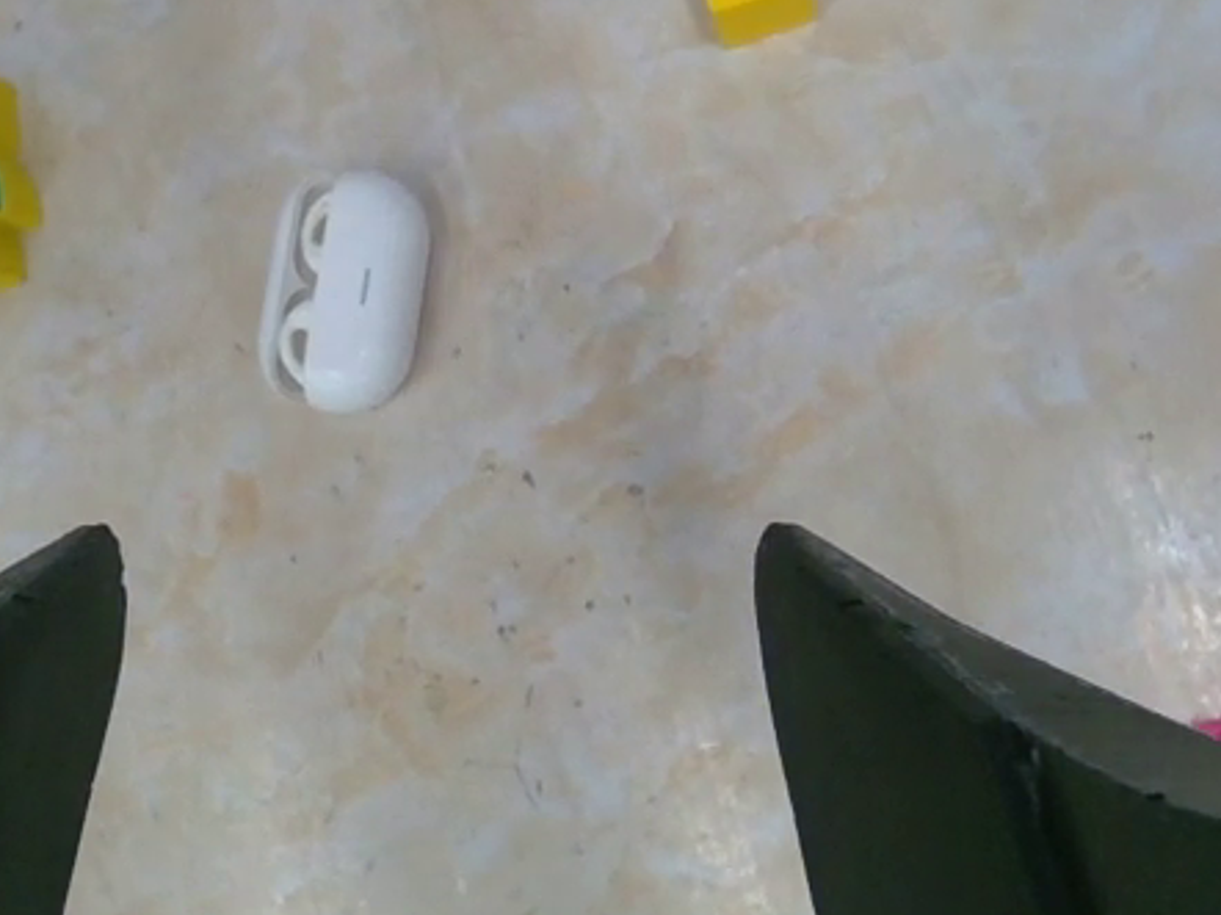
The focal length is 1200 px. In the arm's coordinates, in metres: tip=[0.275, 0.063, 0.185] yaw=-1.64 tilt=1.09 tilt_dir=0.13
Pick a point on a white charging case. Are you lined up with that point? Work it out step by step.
White charging case: pixel (352, 230)
Going straight down, the gripper lands at: (684, 581)
Gap right in the picture ≈ -0.083 m
Gap up in the picture ≈ 0.094 m
Picture right, in the arm's axes = (cos(yaw), sin(yaw)) = (cos(-1.64), sin(-1.64)) = (-0.069, -0.998)
Picture up, in the arm's axes = (-sin(yaw), cos(yaw)) = (0.998, -0.069)
Move = gap right × picture right + gap up × picture up = -0.083 × (-0.069, -0.998) + 0.094 × (0.998, -0.069) = (0.100, 0.076) m
Target = tip + move = (0.275, 0.063) + (0.100, 0.076) = (0.375, 0.139) m
Distance to move = √(0.100² + 0.076²) = 0.126 m
Lined up (within 0.02 m)? 0.126 ≥ 0.02, so no
